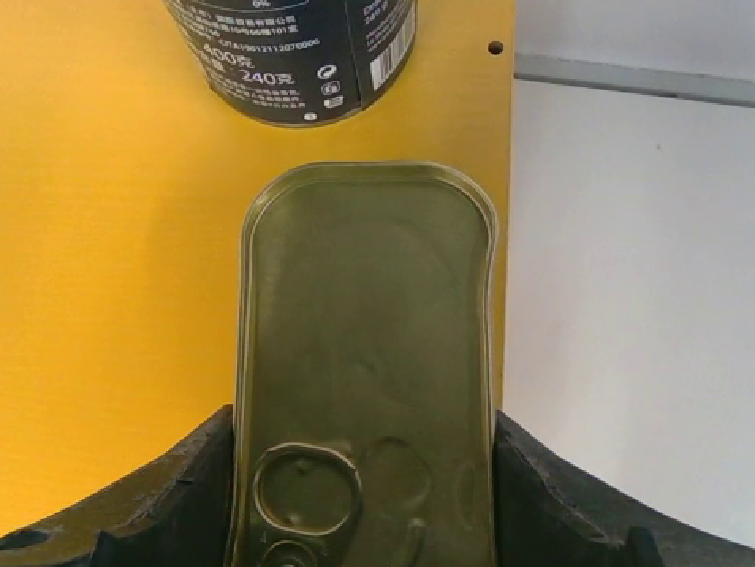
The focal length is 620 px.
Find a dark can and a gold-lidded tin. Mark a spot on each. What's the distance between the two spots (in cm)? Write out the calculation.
Dark can: pixel (298, 45), depth ≈ 15.4 cm
Gold-lidded tin: pixel (361, 545), depth ≈ 12.1 cm
Offset in the image plane ≈ 11.6 cm
Depth offset = 15.4 − 12.1 = 3.3 cm
Distance = √(offset in the image plane² + depth offset²) = √(11.6² + 3.3²) = 12.1 cm
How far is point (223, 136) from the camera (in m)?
0.20
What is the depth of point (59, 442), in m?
0.18
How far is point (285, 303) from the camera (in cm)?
13.1
